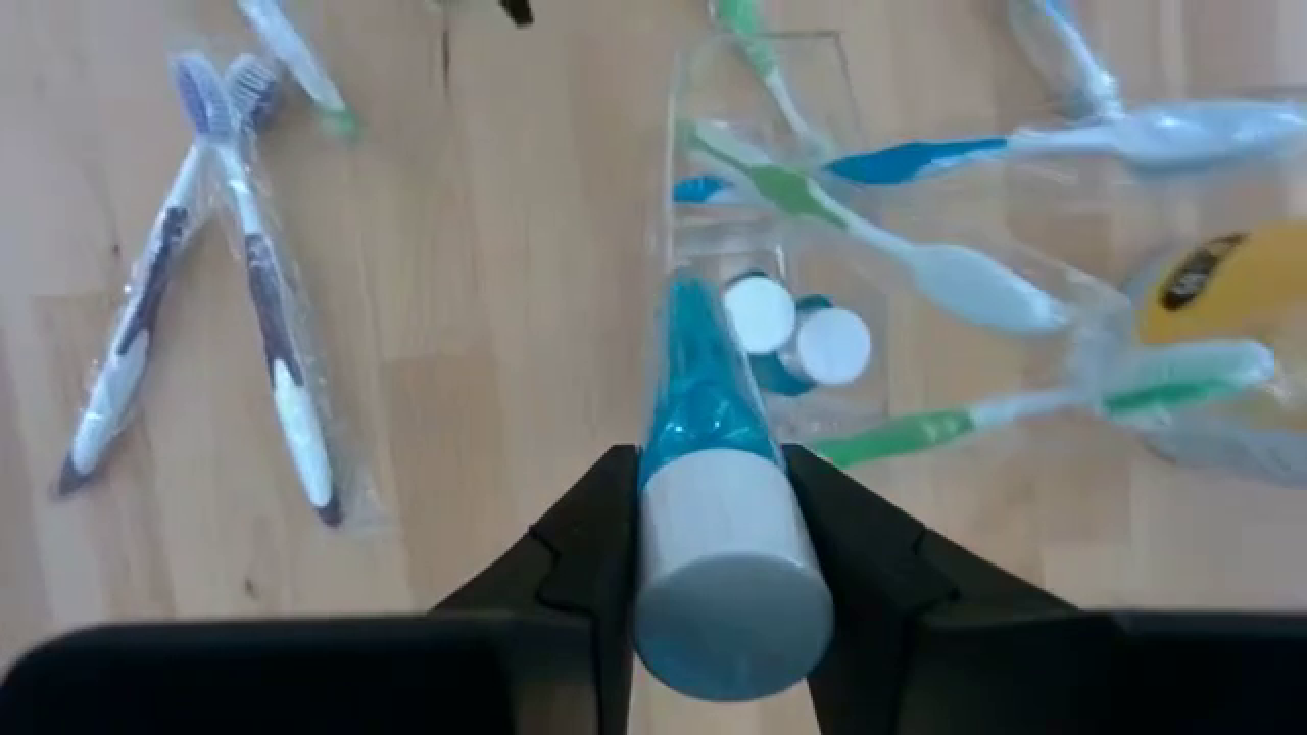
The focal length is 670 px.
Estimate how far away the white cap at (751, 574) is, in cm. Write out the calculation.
Actual span ≈ 1.9 cm
Opposite edges: (640, 574), (819, 574)
Apparent span = 819 − 640 = 179 px
Distance = focal length × actual span ÷ apparent span = 670 × 1.9 ÷ 179 = 7.1 cm
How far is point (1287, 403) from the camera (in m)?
0.229
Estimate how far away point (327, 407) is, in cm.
27.1
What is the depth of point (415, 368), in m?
0.276
